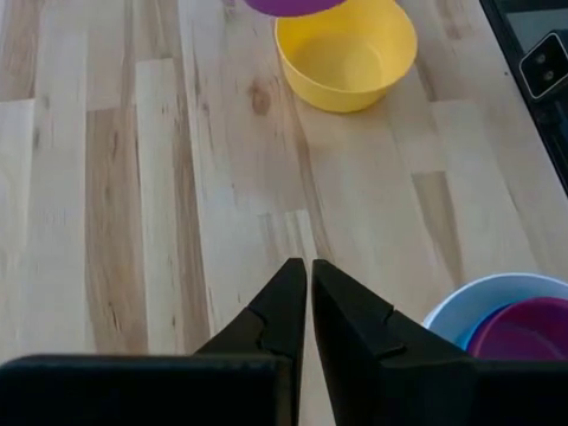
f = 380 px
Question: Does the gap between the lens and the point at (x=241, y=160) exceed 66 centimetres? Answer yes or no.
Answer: No.

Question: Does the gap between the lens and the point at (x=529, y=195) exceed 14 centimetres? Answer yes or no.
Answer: Yes.

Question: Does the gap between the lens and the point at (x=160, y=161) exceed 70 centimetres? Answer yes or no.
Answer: No.

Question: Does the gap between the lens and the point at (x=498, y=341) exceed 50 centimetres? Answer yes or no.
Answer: No.

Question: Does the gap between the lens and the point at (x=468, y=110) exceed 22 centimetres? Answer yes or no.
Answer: Yes.

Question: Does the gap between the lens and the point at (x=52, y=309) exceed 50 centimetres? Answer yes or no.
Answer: No.

